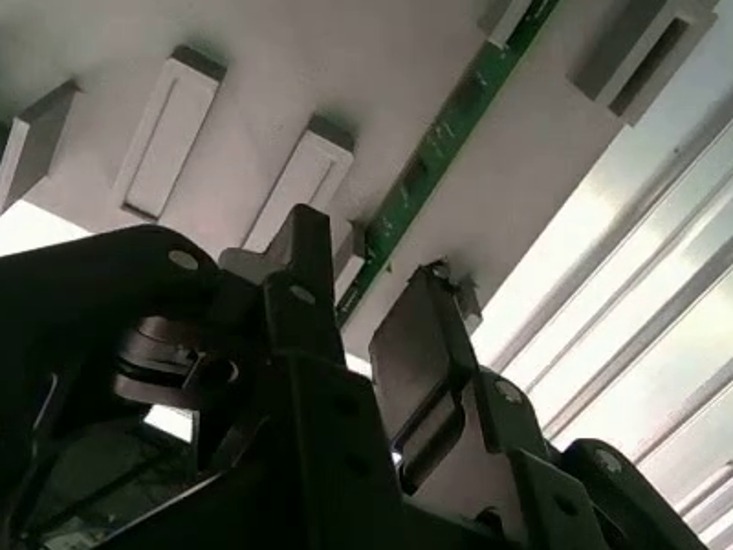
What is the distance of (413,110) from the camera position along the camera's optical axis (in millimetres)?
237

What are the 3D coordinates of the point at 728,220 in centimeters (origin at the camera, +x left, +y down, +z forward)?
(-12.8, -1.9, 26.7)

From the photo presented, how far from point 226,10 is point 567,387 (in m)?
0.20

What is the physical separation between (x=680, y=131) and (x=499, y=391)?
0.549 ft

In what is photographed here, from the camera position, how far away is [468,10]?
224 mm

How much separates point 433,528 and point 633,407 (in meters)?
0.24

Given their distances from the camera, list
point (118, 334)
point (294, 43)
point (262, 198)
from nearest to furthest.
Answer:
point (118, 334) < point (294, 43) < point (262, 198)

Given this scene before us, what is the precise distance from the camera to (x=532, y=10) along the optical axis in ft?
0.68

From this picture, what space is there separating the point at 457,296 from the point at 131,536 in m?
0.20

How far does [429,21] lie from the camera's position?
0.23 meters

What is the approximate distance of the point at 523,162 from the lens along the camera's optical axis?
0.25 m

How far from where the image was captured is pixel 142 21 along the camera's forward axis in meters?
0.22

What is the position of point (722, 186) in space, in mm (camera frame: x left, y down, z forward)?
(-122, -30, 260)

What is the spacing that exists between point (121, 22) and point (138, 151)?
0.04 meters

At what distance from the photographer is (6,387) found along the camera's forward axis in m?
0.07

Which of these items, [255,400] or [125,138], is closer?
[255,400]

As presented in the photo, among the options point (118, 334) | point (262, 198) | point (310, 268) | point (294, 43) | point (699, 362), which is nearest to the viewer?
point (118, 334)

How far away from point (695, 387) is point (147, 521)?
28.0 centimetres

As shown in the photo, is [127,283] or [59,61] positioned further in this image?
[59,61]

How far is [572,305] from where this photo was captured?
0.927ft

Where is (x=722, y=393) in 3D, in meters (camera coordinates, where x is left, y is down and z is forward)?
(-0.145, 0.048, 0.303)

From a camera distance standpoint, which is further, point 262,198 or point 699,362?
point 699,362

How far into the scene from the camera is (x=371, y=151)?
24.3cm
